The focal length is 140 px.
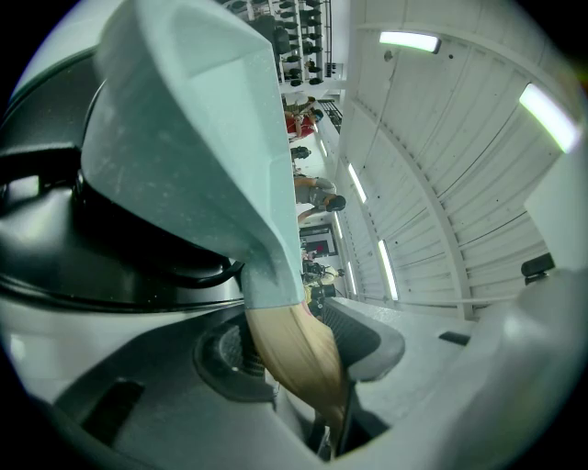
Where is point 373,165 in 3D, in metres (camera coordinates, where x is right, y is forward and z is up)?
(1.829, 2.832, 1.582)

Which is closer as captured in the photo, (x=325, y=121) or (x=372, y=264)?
(x=372, y=264)

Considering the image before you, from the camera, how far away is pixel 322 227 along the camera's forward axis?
4723mm

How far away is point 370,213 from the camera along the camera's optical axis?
3422 millimetres

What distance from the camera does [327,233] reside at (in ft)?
15.24

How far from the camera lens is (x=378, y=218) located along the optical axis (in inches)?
122.27

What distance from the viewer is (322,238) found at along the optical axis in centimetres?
463.9

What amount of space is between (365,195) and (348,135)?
2.13 meters

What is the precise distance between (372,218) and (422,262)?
1.79m

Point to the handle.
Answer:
[294, 353]

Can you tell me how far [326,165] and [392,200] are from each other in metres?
2.69

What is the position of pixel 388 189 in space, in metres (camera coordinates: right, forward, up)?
(1.924, 2.511, 0.902)

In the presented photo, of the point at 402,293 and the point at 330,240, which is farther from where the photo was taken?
the point at 330,240

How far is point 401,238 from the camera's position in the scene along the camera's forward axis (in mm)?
2323

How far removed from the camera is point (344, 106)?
2.75 meters

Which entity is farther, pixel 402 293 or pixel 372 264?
pixel 372 264

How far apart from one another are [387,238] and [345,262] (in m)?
1.95

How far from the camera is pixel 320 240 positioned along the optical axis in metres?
4.64
